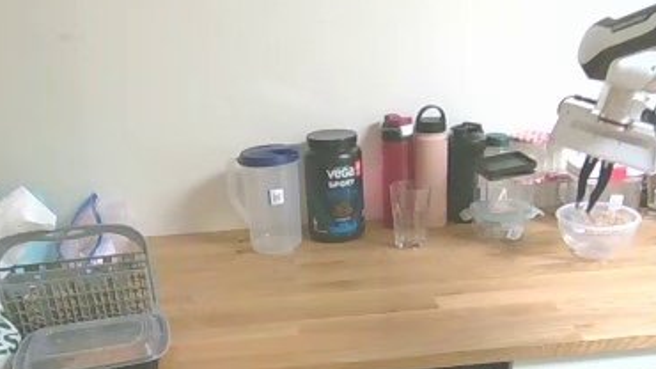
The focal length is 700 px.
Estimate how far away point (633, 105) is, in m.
1.20
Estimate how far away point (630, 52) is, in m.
1.03
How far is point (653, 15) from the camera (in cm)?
97.9
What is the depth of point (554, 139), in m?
1.30
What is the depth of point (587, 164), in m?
1.28
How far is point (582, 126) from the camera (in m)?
1.27
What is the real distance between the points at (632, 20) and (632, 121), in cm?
23.1
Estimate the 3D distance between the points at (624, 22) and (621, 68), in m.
0.08
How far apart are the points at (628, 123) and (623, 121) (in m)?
0.01
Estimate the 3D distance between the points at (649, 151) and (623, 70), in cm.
18.5
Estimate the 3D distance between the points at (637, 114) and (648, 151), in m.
0.07
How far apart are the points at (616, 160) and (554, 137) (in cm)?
11.8
